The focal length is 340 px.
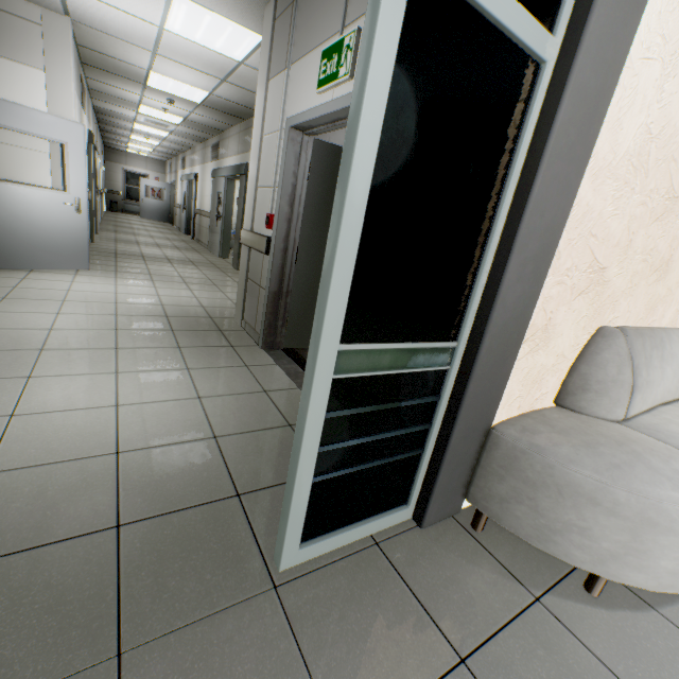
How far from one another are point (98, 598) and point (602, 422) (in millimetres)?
2319

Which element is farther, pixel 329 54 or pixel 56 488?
pixel 329 54

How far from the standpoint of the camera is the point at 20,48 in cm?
435

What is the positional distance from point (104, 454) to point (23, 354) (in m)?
1.50

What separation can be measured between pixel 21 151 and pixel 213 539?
20.0 ft

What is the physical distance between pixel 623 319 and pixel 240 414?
2.61m

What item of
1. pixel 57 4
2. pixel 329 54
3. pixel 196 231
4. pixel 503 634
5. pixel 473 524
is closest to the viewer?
pixel 503 634

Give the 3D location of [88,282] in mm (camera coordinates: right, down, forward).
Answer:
(-3522, -797, 4766)

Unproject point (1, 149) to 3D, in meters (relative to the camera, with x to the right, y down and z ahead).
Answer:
(-4.55, -2.56, 4.57)

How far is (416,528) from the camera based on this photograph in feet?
5.57

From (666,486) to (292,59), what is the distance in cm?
383

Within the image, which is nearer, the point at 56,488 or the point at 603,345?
the point at 56,488

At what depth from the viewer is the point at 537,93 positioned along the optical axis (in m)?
1.18

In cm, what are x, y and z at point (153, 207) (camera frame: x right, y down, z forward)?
(-1005, -713, 1833)

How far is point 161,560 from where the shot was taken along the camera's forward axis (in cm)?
131

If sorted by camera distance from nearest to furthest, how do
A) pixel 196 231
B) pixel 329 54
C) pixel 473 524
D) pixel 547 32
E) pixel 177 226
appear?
pixel 547 32 < pixel 473 524 < pixel 329 54 < pixel 196 231 < pixel 177 226

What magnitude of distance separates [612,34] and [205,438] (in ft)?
8.36

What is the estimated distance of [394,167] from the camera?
102 cm

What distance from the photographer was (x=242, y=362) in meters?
3.20

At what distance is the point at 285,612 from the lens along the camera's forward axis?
1.22 m

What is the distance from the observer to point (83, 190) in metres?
4.95

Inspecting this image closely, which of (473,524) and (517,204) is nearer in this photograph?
(517,204)

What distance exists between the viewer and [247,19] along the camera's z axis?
3.68m
